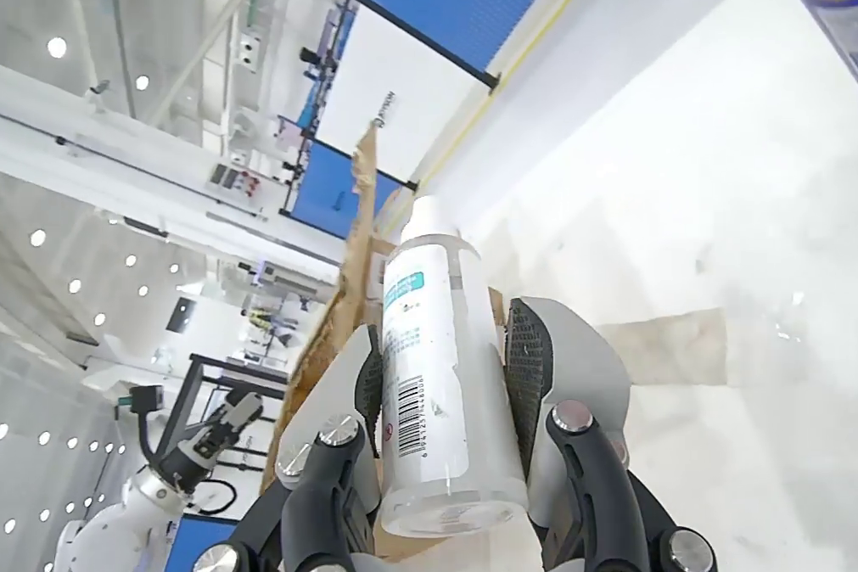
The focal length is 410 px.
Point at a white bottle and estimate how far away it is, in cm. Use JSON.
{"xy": [454, 477], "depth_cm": 9.2}
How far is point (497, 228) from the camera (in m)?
0.552
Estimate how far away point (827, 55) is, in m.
0.217
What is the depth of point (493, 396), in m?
0.106
